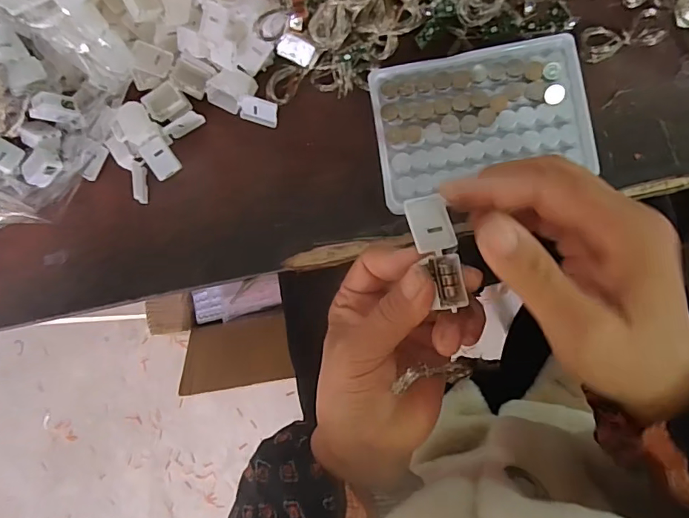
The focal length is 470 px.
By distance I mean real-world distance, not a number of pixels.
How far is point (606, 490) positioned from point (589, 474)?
1.2 cm

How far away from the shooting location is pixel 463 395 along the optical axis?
0.412 m

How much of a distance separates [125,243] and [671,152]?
38.5 centimetres

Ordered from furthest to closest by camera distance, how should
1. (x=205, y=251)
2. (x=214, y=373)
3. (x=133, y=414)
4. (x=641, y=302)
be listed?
1. (x=133, y=414)
2. (x=214, y=373)
3. (x=205, y=251)
4. (x=641, y=302)

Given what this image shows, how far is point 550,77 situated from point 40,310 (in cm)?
39.5

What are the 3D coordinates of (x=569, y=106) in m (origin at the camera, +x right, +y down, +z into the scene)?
(0.142, -0.096, 0.293)

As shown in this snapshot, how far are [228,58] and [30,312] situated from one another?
0.789 feet

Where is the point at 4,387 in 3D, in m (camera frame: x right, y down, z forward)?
(-0.817, 0.309, 1.133)

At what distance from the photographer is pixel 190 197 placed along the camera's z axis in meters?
0.353

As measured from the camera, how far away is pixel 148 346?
109.8 centimetres

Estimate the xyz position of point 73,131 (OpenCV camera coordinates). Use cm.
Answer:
(-20.3, -9.5, 35.2)

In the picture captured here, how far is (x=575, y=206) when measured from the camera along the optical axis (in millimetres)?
191

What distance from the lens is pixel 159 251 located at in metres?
0.353

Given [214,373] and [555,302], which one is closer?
[555,302]

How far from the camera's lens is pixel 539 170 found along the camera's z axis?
0.199m

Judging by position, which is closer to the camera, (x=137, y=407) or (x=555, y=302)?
(x=555, y=302)

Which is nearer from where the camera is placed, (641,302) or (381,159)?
(641,302)

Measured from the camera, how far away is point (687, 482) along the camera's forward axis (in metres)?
0.202

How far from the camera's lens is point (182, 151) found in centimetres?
35.3

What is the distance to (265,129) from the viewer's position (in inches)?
13.49

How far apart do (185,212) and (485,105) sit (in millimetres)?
226

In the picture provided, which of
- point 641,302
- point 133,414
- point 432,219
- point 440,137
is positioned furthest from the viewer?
point 133,414

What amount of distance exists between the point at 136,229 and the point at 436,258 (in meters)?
0.242
